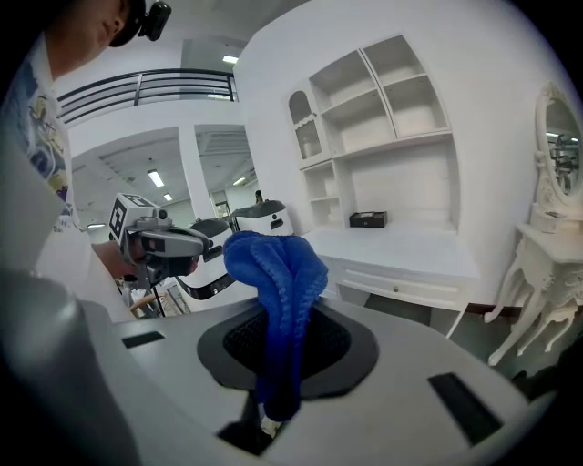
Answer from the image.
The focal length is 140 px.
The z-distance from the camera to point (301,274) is 9.5cm.
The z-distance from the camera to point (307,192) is 104.7cm.
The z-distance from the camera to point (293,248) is 10.7cm.
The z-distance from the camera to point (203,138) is 182.1cm.
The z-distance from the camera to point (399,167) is 70.4cm.
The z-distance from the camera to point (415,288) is 41.7cm.
